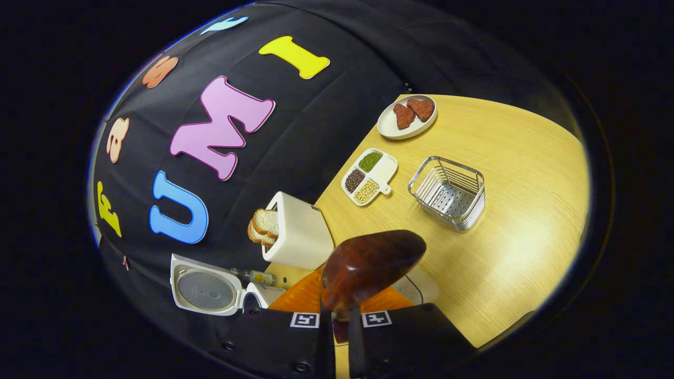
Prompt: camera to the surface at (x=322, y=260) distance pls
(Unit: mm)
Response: 418 mm or so.

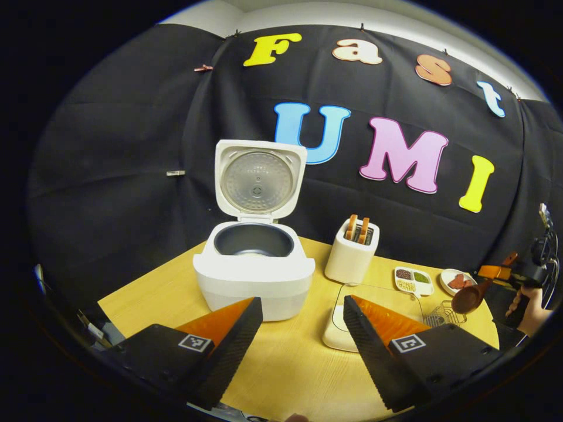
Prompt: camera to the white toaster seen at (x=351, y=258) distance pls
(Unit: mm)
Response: 467 mm or so.

